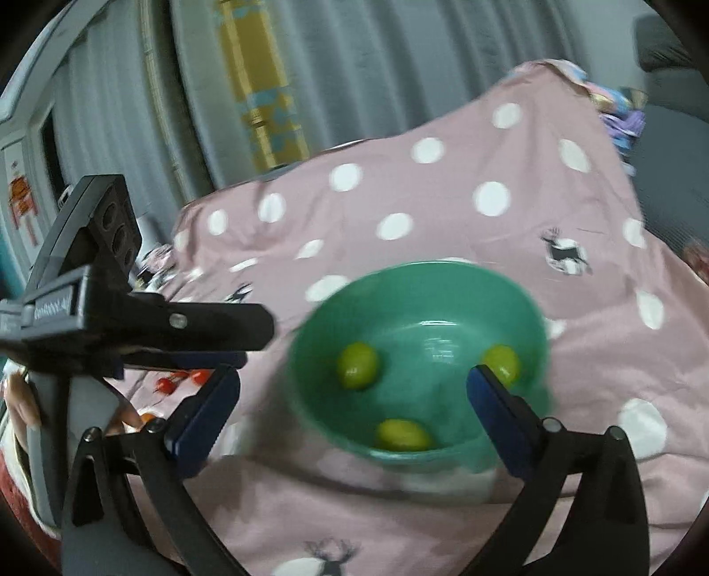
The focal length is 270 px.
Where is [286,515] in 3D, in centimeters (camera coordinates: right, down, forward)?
(-4.7, 14.9, 13.0)

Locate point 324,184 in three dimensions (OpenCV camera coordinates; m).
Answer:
(-0.076, -0.248, 0.600)

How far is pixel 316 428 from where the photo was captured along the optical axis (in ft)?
0.486

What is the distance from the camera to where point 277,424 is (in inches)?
8.99

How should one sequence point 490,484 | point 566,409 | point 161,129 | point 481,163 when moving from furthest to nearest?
point 161,129
point 481,163
point 566,409
point 490,484

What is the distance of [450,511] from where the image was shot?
0.123m

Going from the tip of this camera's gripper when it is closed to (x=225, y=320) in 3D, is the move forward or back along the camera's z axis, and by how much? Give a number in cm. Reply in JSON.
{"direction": "back", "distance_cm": 4.1}

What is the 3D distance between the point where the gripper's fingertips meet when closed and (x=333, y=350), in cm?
13.8

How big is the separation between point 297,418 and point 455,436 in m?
0.144

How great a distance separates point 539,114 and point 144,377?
0.832 m

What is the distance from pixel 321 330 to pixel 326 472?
0.132 m

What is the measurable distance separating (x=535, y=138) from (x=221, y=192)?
30.91 inches

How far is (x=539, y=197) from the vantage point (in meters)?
0.373

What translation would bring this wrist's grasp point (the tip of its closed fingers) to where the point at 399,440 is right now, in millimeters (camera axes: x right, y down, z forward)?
(29, 71, 43)

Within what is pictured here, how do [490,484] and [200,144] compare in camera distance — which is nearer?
[490,484]

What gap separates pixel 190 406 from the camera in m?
0.071

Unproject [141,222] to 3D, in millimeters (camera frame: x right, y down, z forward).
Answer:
(-1082, -342, 1010)

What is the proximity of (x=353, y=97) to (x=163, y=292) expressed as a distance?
923 mm

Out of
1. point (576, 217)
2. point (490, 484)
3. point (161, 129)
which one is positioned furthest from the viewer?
point (161, 129)

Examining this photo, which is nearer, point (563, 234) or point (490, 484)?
point (490, 484)

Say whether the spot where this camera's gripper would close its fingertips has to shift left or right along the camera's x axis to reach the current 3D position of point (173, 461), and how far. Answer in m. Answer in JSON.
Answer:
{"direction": "left", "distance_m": 0.052}

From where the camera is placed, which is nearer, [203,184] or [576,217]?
[576,217]

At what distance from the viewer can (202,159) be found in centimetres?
100.3

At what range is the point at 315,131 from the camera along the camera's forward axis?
0.926m

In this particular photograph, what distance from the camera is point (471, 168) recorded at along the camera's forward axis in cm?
46.4

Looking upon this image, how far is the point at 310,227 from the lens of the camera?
624mm

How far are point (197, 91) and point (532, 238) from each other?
1.296 metres
